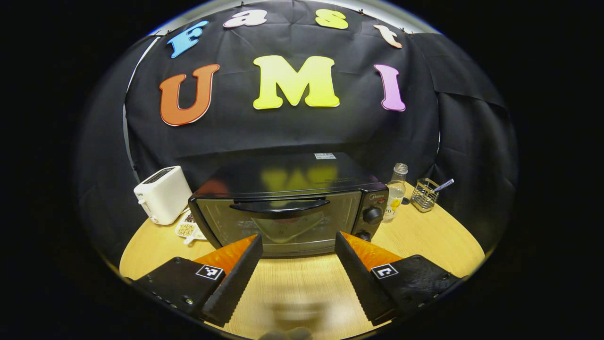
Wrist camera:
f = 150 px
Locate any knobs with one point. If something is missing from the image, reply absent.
(x=372, y=214)
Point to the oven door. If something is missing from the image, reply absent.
(x=226, y=222)
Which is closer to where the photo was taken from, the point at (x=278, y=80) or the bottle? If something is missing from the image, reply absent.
The bottle
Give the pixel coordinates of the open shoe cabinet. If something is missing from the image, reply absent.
absent
